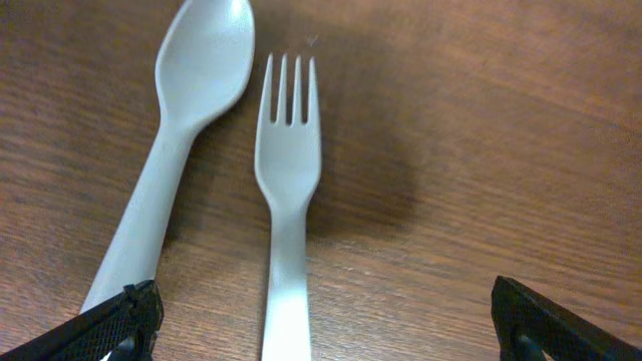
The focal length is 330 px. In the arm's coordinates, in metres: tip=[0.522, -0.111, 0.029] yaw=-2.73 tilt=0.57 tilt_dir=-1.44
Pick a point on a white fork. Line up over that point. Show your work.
White fork: pixel (288, 141)
Spot straight below the gripper: (305, 281)
Error right in the picture ≈ -0.007 m
Error up in the picture ≈ 0.053 m
Picture right, in the arm's axes = (cos(yaw), sin(yaw)) = (cos(-2.73), sin(-2.73)) = (-0.916, -0.400)
Picture up, in the arm's axes = (-sin(yaw), cos(yaw)) = (0.400, -0.916)
Move = error right × picture right + error up × picture up = -0.007 × (-0.916, -0.400) + 0.053 × (0.400, -0.916) = (0.028, -0.046) m
Goal = tip + move = (0.522, -0.111) + (0.028, -0.046) = (0.550, -0.157) m
Distance to move = √(0.028² + (-0.046)²) = 0.054 m
Lined up already (within 0.02 m)? 0.054 ≥ 0.02, so no
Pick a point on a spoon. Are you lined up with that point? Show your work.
Spoon: pixel (206, 54)
Spot straight below the gripper: (305, 281)
Error right in the picture ≈ -0.039 m
Error up in the picture ≈ 0.085 m
Picture right, in the arm's axes = (cos(yaw), sin(yaw)) = (cos(-2.73), sin(-2.73)) = (-0.916, -0.400)
Picture up, in the arm's axes = (-sin(yaw), cos(yaw)) = (0.400, -0.916)
Move = error right × picture right + error up × picture up = -0.039 × (-0.916, -0.400) + 0.085 × (0.400, -0.916) = (0.070, -0.062) m
Goal = tip + move = (0.522, -0.111) + (0.070, -0.062) = (0.592, -0.173) m
Distance to move = √(0.070² + (-0.062)²) = 0.094 m
Lined up (within 0.02 m)? 0.094 ≥ 0.02, so no
